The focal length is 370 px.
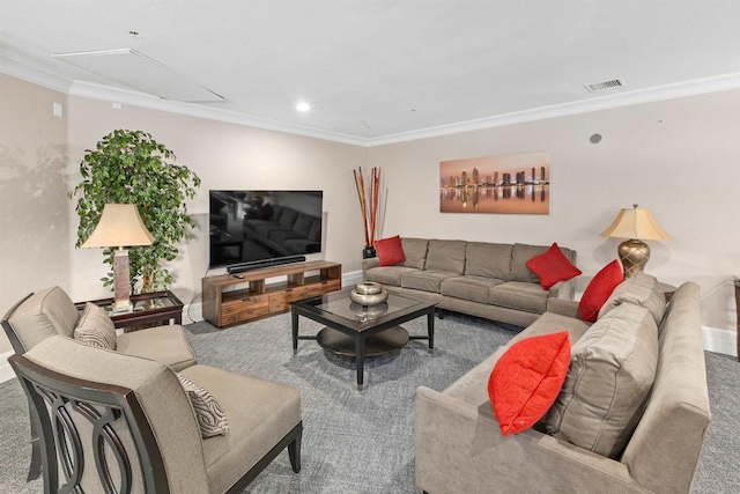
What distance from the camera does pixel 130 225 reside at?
276 centimetres

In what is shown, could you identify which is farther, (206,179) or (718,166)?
(206,179)

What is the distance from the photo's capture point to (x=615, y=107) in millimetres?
3850

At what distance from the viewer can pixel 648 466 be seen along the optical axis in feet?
3.48

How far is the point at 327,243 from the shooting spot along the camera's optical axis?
575 centimetres

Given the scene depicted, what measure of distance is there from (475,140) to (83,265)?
4.70 m

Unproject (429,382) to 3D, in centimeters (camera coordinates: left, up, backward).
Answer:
(-46, -105, -284)

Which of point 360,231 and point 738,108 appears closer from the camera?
point 738,108

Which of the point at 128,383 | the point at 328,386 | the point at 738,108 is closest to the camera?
the point at 128,383

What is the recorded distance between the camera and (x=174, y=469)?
1105mm

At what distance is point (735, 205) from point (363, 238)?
460 centimetres

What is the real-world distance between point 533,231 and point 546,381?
365cm

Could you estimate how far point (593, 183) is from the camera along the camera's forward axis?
4.07 m

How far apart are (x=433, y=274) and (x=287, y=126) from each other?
9.19 ft

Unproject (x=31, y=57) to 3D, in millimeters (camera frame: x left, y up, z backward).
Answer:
(2542, 1425, -2758)

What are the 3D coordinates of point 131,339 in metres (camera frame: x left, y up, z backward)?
(1.54, -0.60, -2.36)

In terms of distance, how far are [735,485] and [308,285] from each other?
4.10 m

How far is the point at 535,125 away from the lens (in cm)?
443

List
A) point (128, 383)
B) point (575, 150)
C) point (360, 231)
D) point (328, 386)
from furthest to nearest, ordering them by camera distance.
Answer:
point (360, 231)
point (575, 150)
point (328, 386)
point (128, 383)

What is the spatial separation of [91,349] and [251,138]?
398 cm

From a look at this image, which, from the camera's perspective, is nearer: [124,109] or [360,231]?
[124,109]

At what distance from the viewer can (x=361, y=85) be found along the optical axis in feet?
11.3

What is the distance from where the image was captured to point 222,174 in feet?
14.6
